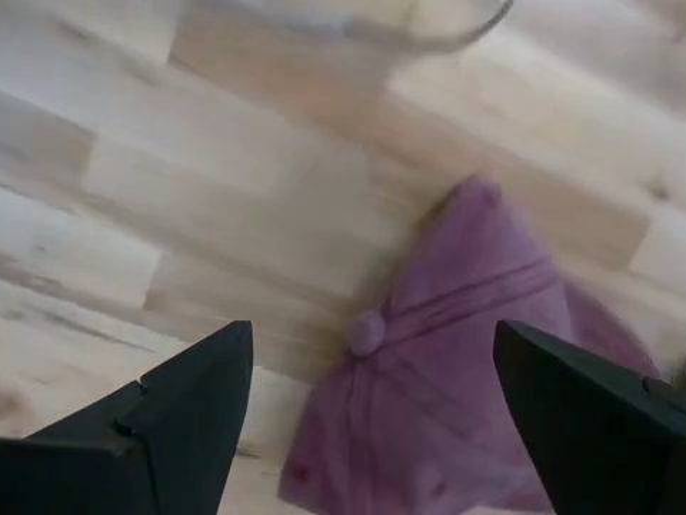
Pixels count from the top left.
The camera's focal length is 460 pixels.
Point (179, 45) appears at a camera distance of 23.8 centimetres.
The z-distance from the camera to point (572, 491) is 7.9 centimetres.
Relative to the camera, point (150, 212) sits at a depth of 24.6 centimetres.
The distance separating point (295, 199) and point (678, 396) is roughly 21.2 centimetres.
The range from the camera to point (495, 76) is 26.8 centimetres.
